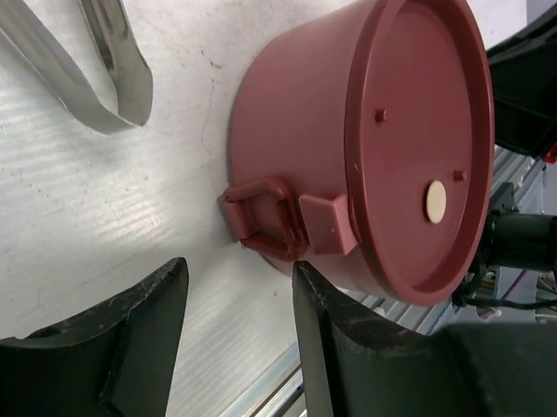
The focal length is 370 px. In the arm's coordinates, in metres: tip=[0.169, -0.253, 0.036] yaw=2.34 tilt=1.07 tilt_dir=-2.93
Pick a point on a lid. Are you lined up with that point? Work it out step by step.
Lid: at (419, 109)
Spot straight below the gripper: (202, 261)
Offset right in the picture: about 0.077 m
Offset up in the picture: about 0.071 m
Picture right, in the arm's axes = (cos(yaw), sin(yaw)) = (cos(2.34), sin(2.34)) = (-0.696, 0.718)
Picture up, in the arm's axes = (-sin(yaw), cos(yaw)) = (-0.718, -0.696)
Move = offset right * picture right + offset up * picture up = 0.077 * (-0.696, 0.718) + 0.071 * (-0.718, -0.696) = (-0.105, 0.006) m
Target = tip + move = (0.169, -0.253) + (-0.105, 0.006) = (0.064, -0.247) m
Length of the move = sqrt((-0.105)^2 + 0.006^2) = 0.105 m
Lined up (within 0.02 m)? 0.105 >= 0.02, so no
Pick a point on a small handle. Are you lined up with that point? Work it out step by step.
Small handle: at (237, 195)
Spot straight below the gripper: (202, 261)
Offset right in the picture: about 0.007 m
Offset up in the picture: about 0.029 m
Picture right, in the arm's axes = (cos(yaw), sin(yaw)) = (cos(2.34), sin(2.34)) = (-0.696, 0.718)
Picture up, in the arm's axes = (-sin(yaw), cos(yaw)) = (-0.718, -0.696)
Move = offset right * picture right + offset up * picture up = 0.007 * (-0.696, 0.718) + 0.029 * (-0.718, -0.696) = (-0.026, -0.015) m
Target = tip + move = (0.169, -0.253) + (-0.026, -0.015) = (0.143, -0.268) m
Length of the move = sqrt((-0.026)^2 + (-0.015)^2) = 0.030 m
Lined up (within 0.02 m)? 0.030 >= 0.02, so no
